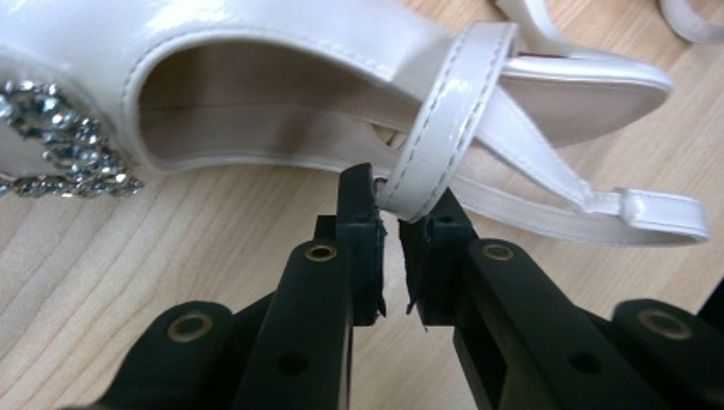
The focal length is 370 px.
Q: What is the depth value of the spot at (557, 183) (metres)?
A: 0.081 meters.
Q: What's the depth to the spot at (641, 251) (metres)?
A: 0.165 meters.
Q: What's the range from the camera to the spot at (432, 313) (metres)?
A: 0.088 meters.
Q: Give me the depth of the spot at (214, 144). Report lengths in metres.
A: 0.122 meters.
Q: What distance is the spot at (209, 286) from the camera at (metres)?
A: 0.142 meters.
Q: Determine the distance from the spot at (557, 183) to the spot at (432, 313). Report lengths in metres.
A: 0.041 meters.
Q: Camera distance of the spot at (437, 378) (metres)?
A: 0.155 meters.
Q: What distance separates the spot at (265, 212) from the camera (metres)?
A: 0.144 meters.
